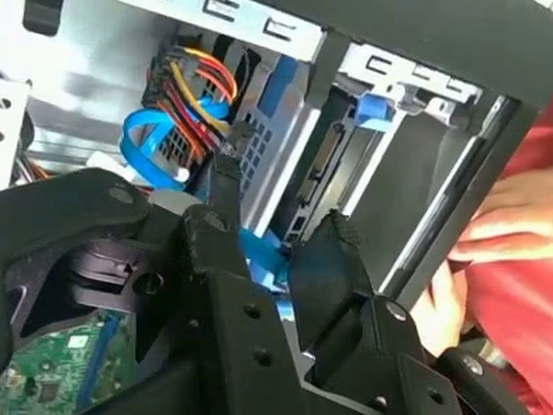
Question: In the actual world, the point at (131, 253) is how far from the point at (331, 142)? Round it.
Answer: 15 cm

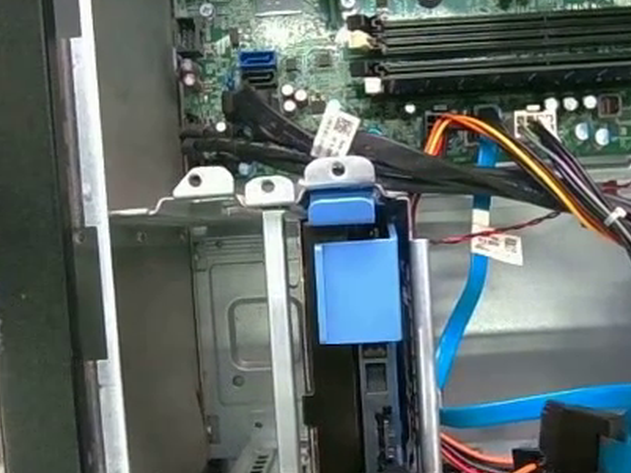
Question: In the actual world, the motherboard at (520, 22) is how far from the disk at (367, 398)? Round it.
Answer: 21 cm

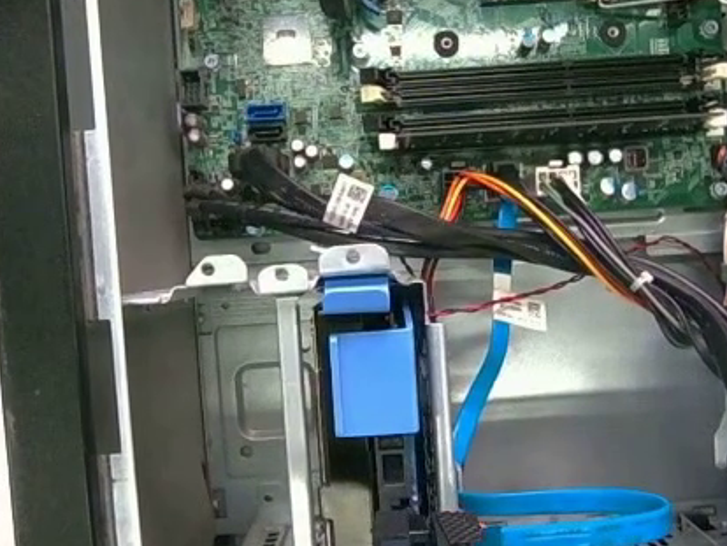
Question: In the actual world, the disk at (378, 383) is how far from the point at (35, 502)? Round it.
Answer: 8 cm

